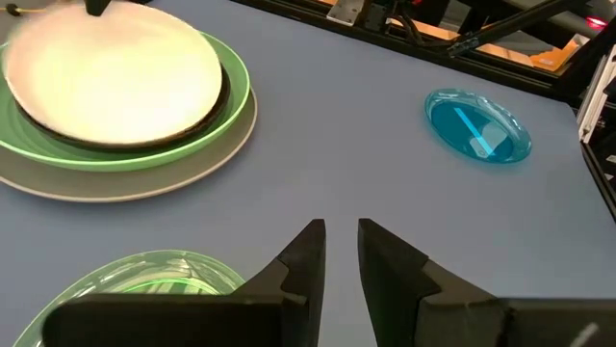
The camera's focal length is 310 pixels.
To get my fingers lined up with the grey plate seen at (x=52, y=182), which way and how far do I move sideways?
I'd say 223 millimeters to the left.
In this image, is the translucent green plate seen at (x=24, y=140) less than 700 millimeters from the tips of the fingers? Answer yes or no.
Yes.
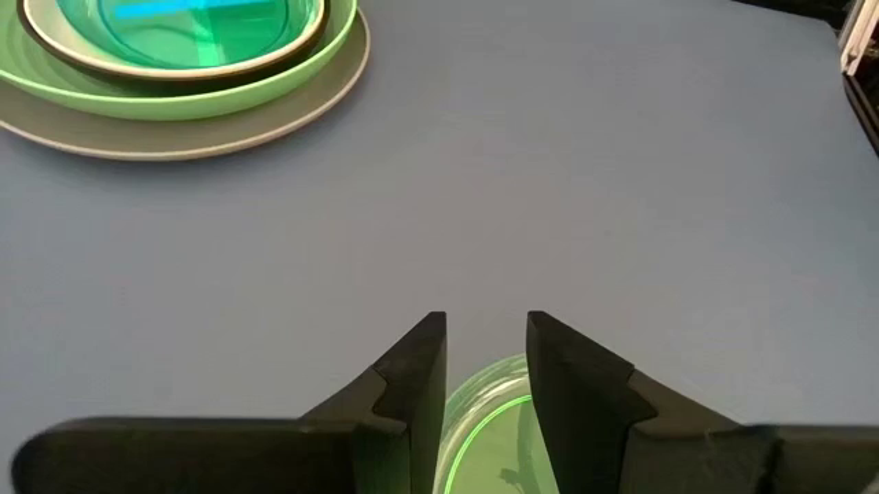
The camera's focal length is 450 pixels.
To get my fingers lined up with the wider light green plate seen at (x=41, y=74), which way and how far do I move sideways?
I'd say 243 millimeters to the left.
In this image, is the grey plate seen at (x=65, y=129) less than 500 millimeters from the tips of the fingers? Answer yes or no.
Yes.
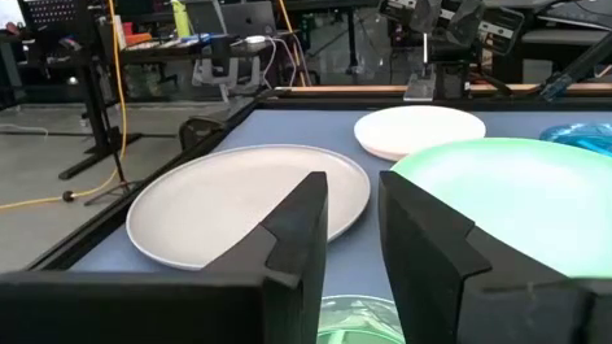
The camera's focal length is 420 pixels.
To get my fingers lined up with the large light green plate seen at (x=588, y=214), which way and how far do I move sideways?
I'd say 256 millimeters to the right.
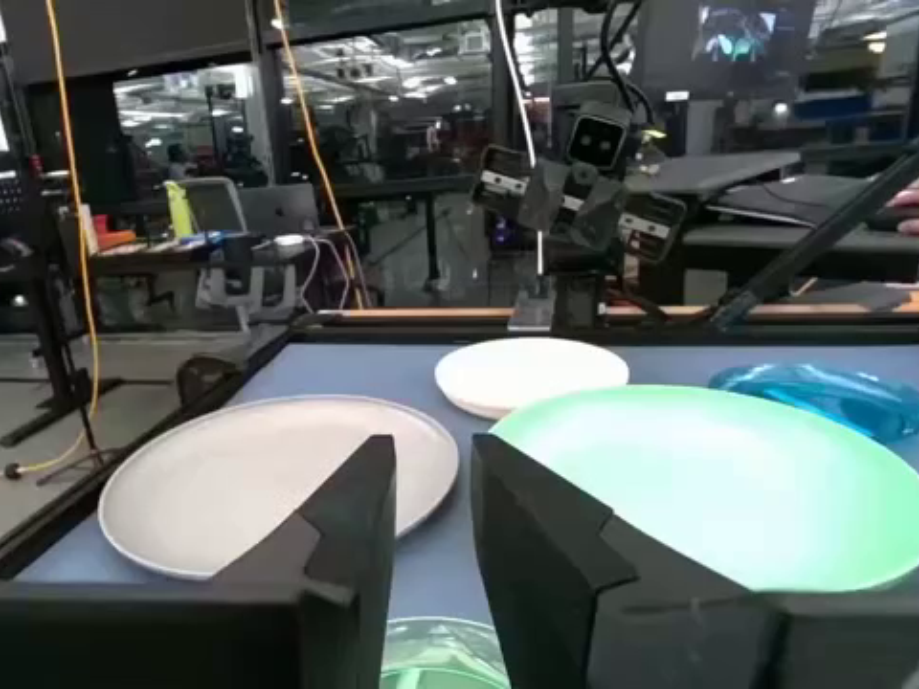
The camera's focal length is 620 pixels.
To get my fingers lined up with the large light green plate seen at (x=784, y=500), which way and how far do I move sideways?
I'd say 248 millimeters to the right.
